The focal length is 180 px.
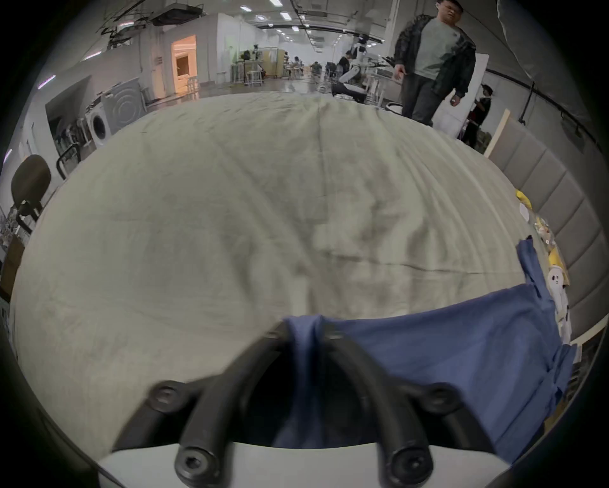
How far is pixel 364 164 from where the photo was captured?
0.223 metres

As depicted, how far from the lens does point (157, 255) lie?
0.377ft

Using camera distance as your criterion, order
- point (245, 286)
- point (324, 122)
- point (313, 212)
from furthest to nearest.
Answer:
point (324, 122)
point (313, 212)
point (245, 286)

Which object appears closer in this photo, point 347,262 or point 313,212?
point 347,262

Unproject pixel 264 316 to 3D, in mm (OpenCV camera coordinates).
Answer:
(-25, 44, 103)

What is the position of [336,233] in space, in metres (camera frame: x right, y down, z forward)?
(0.026, -0.009, 0.146)

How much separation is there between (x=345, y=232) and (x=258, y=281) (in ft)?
0.263

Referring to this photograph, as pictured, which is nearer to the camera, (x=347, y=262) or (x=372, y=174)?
(x=347, y=262)

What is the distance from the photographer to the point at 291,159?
0.682 feet

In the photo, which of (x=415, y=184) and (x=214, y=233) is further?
(x=415, y=184)

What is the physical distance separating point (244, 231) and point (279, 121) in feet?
0.918

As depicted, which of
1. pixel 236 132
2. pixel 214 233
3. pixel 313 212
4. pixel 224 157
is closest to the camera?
pixel 214 233

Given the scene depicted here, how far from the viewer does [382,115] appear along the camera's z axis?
0.471 meters

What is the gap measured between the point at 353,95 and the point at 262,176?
375.8 centimetres

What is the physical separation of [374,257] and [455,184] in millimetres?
288

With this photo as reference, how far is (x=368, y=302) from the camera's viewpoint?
0.377 feet

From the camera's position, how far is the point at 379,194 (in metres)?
0.186

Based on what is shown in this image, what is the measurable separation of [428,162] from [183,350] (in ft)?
1.470

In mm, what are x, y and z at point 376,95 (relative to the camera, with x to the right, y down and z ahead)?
(1582, -3279, 2860)

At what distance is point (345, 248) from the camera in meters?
0.138

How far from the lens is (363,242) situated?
0.473 ft

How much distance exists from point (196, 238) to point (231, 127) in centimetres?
25.9

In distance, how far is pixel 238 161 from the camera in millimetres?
196
